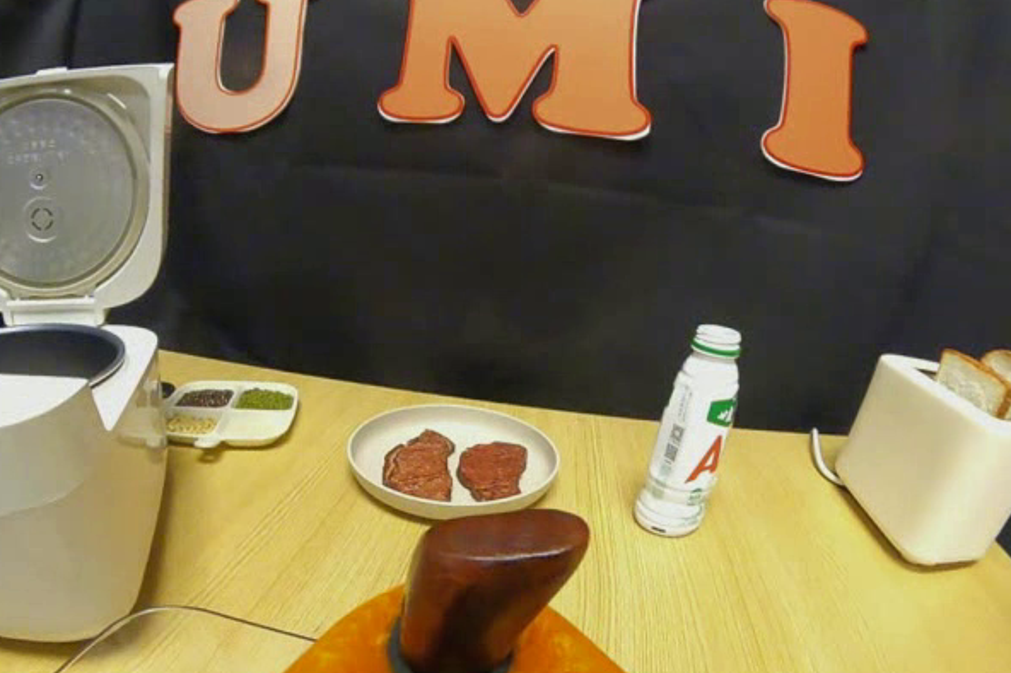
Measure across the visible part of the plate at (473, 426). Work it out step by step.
True size: about 20.2 cm
Edge pixels: (350, 462), (559, 462)
Size in pixels = 559 - 350 = 209 px
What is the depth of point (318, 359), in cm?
86.6
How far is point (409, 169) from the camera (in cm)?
73.5
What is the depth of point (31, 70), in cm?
69.9
